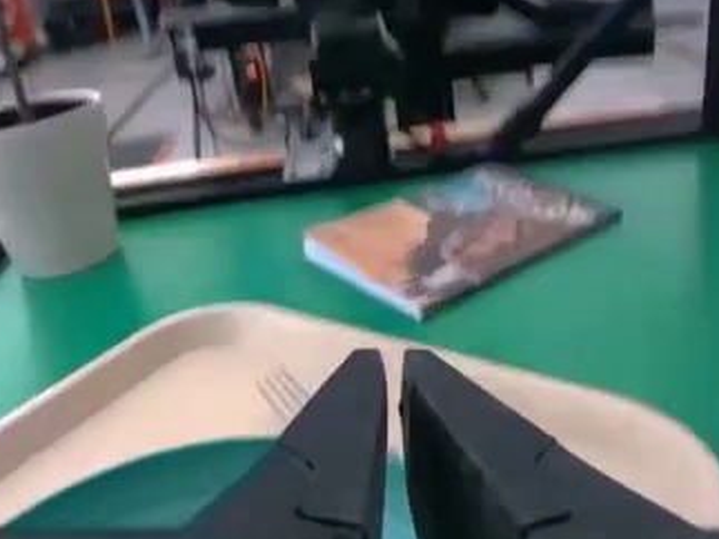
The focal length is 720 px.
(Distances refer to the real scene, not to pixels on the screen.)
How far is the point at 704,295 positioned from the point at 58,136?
54.8cm

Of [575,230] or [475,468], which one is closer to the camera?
[475,468]

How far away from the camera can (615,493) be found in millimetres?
65

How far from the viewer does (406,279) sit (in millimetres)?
612

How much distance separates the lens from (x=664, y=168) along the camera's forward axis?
2.577ft

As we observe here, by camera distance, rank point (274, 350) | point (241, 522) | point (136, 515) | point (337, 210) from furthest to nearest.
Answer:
1. point (337, 210)
2. point (274, 350)
3. point (136, 515)
4. point (241, 522)

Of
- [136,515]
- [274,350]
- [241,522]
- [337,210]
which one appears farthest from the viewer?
[337,210]

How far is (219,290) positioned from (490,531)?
60.5 cm

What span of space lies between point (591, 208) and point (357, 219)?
227 millimetres

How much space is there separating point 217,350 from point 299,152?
330mm

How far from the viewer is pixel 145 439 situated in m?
0.465

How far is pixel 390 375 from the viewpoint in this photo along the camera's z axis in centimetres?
45.0

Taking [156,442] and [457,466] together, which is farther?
[156,442]

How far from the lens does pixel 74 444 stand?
45.8 centimetres

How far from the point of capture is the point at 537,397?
42.3 centimetres

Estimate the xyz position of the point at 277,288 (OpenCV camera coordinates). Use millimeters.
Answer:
(-74, 17, 640)

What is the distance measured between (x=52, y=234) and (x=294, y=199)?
0.908 ft

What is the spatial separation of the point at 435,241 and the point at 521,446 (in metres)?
0.599

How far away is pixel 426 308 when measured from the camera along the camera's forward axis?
56.6 cm

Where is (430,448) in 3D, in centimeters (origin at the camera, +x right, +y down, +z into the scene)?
(0.8, 2.1, 8.4)

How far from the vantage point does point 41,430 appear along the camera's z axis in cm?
44.9

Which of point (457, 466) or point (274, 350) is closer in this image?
point (457, 466)

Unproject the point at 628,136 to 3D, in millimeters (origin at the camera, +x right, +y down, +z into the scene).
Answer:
(315, -156, 858)
